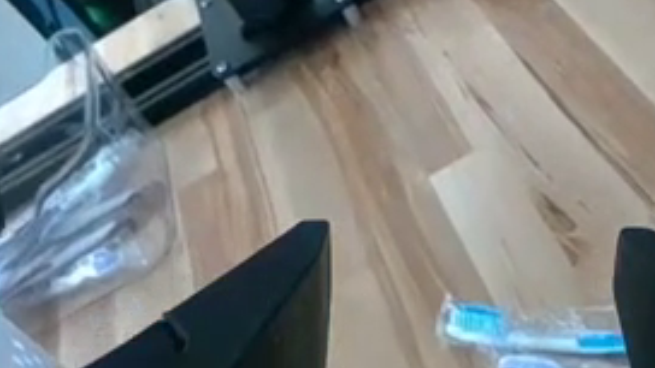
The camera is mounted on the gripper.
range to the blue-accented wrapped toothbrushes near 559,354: 35.9 cm.
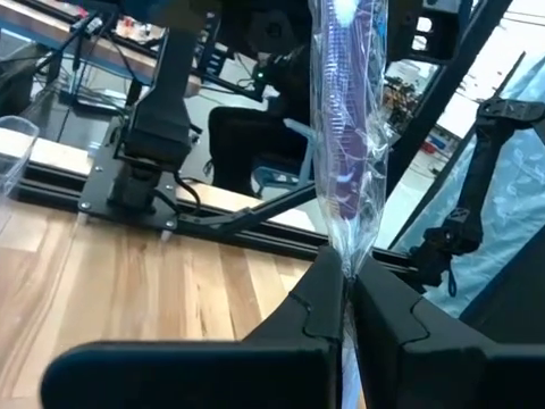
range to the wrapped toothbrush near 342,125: 9.3 cm.
